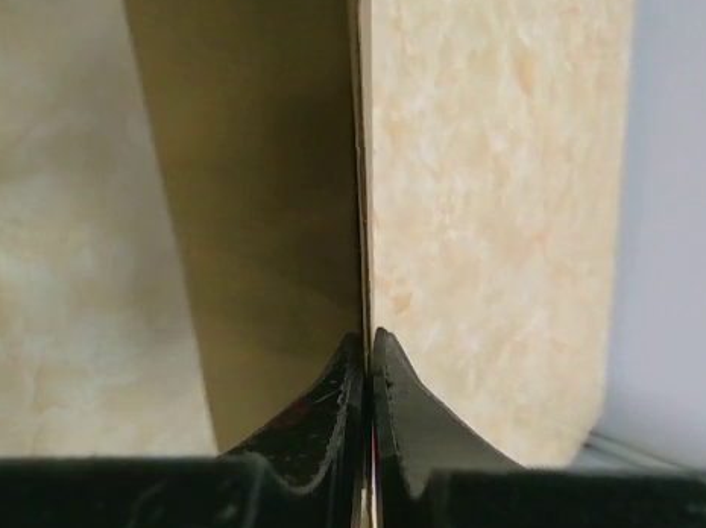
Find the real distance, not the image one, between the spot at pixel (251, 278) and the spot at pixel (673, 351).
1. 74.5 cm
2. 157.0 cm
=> 1
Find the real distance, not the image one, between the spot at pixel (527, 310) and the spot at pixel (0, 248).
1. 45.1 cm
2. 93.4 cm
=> 1
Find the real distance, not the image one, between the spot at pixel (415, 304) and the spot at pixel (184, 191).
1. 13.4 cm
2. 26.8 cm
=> 2
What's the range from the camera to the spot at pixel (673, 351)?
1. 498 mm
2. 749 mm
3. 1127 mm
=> 2
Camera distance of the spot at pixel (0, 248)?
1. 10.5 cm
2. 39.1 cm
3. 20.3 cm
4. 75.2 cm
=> 3
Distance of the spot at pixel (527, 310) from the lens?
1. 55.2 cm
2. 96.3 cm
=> 1
